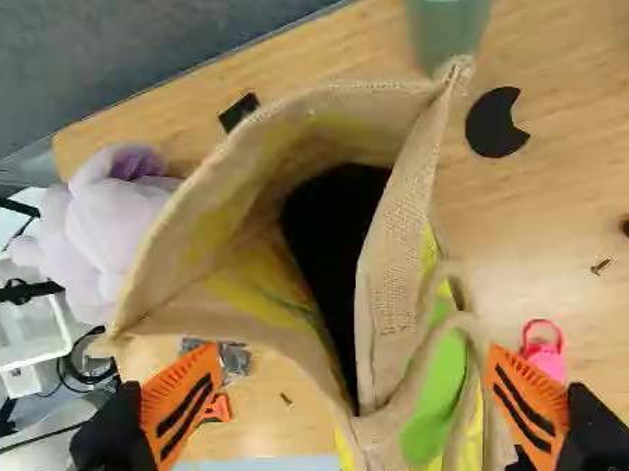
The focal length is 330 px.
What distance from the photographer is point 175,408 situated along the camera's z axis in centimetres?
13.4

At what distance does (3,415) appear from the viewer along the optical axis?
172.1 cm

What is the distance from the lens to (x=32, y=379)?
2.816 ft

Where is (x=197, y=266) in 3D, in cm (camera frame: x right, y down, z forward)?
(-6.8, 2.0, 20.4)

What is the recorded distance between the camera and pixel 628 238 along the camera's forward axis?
34.7 centimetres

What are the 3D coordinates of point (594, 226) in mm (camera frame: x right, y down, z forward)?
(329, -12, 359)

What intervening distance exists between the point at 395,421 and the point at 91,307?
543 mm

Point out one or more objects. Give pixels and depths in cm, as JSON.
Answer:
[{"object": "bag", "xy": [382, 258], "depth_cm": 14.9}]

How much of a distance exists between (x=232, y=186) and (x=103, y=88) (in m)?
0.55

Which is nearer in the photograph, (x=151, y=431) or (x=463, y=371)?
(x=151, y=431)

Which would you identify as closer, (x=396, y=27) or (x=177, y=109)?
(x=396, y=27)

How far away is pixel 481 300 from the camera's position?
40.4 cm

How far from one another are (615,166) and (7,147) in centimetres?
99.0

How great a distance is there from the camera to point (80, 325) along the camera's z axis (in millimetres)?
657

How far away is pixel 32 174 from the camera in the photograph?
85.6 centimetres

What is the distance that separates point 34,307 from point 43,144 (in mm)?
325

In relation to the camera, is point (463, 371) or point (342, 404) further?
point (463, 371)

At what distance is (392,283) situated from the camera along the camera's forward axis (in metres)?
0.15
